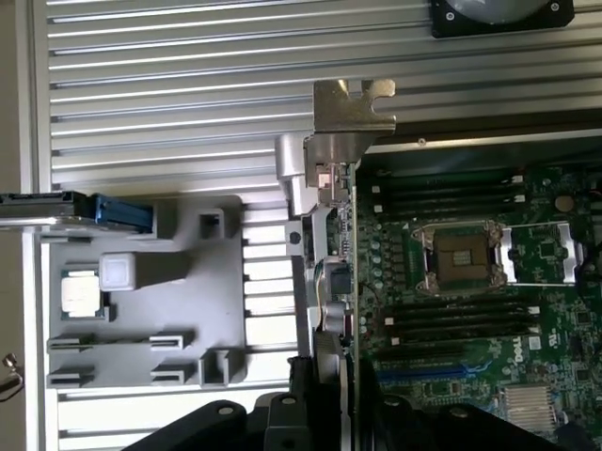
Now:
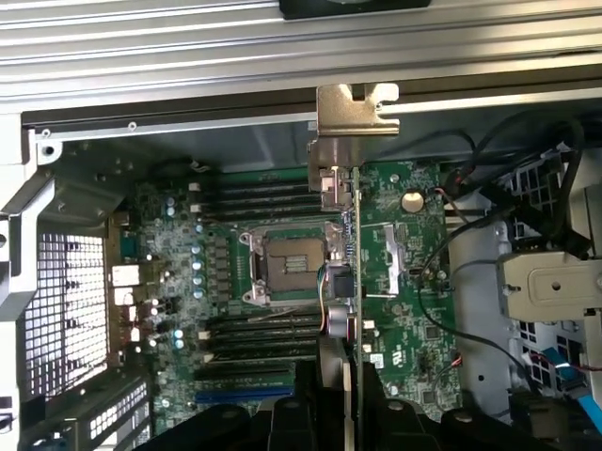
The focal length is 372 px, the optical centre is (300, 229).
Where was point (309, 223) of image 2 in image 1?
[473, 221]
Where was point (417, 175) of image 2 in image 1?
[566, 179]
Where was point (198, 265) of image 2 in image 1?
[379, 259]
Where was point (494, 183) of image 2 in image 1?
out of view
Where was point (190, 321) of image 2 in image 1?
[368, 309]
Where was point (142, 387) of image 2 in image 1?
hidden
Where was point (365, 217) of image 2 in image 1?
[521, 216]
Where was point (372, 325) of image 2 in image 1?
[537, 311]
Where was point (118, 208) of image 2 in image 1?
hidden
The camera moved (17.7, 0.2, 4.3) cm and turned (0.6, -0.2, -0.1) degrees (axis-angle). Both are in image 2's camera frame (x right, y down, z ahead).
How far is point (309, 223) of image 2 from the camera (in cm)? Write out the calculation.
Same point in image 1: (473, 221)
Lens distortion: small
With the camera's turn undone = (473, 221) rotated by (-0.6, 0.2, 0.1) degrees = (475, 225)
Disparity in x = 475 − 309 = 166 px
Pixels from centre = 475 − 300 = 175 px
Depth = (focal length × move right − pixels from centre × move ahead) ÷ disparity = (372 × 17.7 − 175 × 4.3) ÷ 166 = (6584.4 − 752.5) ÷ 166 = 5831.9 ÷ 166 = 35.1 cm
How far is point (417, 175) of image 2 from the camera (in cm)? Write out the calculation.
Same point in image 1: (566, 179)
Lens distortion: small
With the camera's turn undone = (566, 179) rotated by (-0.6, 0.2, 0.1) degrees = (568, 183)
Disparity in x = 568 − 417 = 151 px
Pixels from centre = 568 − 300 = 268 px
Depth = (focal length × move right − pixels from centre × move ahead) ÷ disparity = (372 × 17.7 − 268 × 4.3) ÷ 151 = (6584.4 − 1152.4) ÷ 151 = 5432 ÷ 151 = 36.0 cm
